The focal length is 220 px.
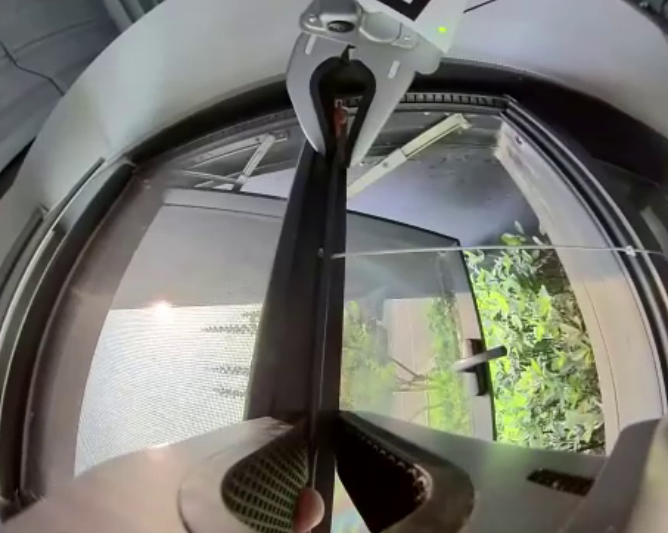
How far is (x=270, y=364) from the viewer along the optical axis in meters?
0.104

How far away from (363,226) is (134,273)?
50.7cm

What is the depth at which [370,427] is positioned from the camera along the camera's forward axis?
7.9 cm

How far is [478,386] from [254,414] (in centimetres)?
47.1

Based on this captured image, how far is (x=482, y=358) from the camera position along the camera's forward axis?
0.326m

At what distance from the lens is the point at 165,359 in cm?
29.2

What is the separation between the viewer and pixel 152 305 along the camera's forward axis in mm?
336

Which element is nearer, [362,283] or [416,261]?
[362,283]

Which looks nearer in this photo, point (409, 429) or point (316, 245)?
point (409, 429)

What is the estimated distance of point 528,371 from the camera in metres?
0.384

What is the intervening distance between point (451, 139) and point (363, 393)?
0.499 meters

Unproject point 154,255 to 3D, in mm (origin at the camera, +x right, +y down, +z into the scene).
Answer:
(-373, -35, 393)

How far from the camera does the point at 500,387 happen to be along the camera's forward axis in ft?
1.413

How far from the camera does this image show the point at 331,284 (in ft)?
0.437

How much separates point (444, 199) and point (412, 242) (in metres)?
0.161

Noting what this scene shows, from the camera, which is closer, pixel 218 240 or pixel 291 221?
pixel 291 221

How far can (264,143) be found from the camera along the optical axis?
1.301 feet

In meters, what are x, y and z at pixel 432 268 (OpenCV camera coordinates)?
(0.256, 0.001, 0.556)

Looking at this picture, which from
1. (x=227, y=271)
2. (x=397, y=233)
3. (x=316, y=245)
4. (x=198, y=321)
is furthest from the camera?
(x=397, y=233)

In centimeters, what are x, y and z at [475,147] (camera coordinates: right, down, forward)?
(28.6, -25.1, 40.0)

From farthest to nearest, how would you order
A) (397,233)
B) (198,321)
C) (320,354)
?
1. (397,233)
2. (198,321)
3. (320,354)

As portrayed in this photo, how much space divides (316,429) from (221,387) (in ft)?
0.927

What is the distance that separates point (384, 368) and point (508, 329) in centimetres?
37.1
